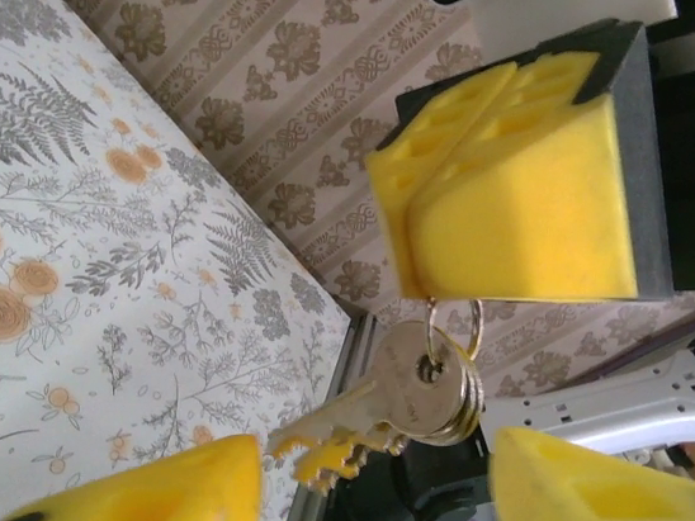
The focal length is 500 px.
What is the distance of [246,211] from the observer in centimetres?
61.5

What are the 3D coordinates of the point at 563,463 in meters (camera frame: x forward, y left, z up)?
(0.073, -0.033, -0.031)

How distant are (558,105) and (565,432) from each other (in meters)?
0.351

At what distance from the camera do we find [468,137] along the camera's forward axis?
3.51 inches

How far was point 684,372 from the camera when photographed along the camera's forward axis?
38.0cm

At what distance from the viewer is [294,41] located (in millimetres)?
598

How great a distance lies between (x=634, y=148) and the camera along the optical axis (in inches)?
3.38

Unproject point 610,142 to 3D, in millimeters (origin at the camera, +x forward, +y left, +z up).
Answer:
(75, -41, 18)

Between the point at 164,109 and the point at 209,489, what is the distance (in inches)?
26.40

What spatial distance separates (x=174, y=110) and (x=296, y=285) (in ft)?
0.929

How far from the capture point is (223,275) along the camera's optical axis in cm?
50.9

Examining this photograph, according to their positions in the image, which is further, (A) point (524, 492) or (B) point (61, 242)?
(B) point (61, 242)

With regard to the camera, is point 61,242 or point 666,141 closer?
point 666,141

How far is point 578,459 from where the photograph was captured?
0.242ft

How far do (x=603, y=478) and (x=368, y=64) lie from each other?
0.589 m

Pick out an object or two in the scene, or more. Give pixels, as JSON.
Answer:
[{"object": "ring", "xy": [429, 337]}, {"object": "key", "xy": [402, 401]}]

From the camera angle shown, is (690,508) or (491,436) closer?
(690,508)

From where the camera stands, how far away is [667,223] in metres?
0.119
